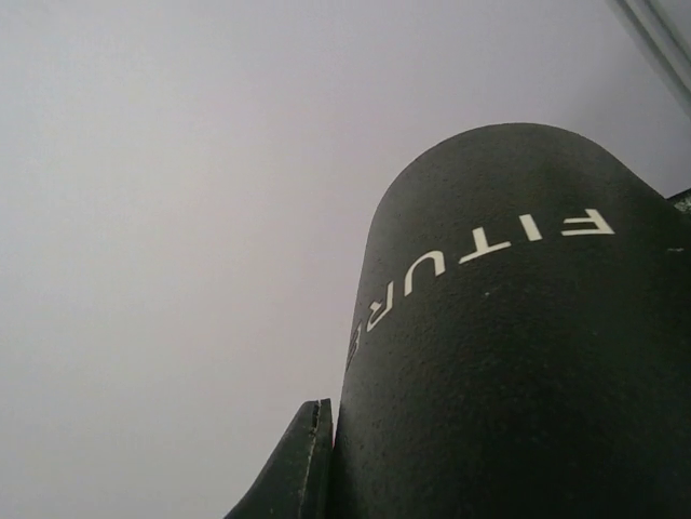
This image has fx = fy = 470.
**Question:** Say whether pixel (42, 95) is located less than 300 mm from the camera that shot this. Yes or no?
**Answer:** no

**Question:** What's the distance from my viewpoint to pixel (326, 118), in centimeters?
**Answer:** Somewhere near 47.4 cm.

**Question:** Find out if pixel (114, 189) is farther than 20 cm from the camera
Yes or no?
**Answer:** yes

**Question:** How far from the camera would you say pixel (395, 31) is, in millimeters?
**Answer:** The camera is 496 mm from pixel (395, 31).

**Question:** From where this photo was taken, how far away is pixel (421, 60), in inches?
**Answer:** 19.9 in, roughly.

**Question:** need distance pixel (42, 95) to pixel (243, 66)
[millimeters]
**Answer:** 177 mm or so.

